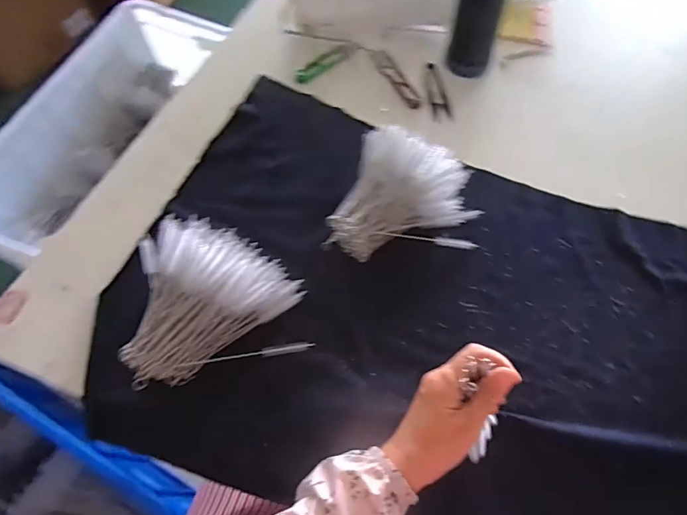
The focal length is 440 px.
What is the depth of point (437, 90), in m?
0.621
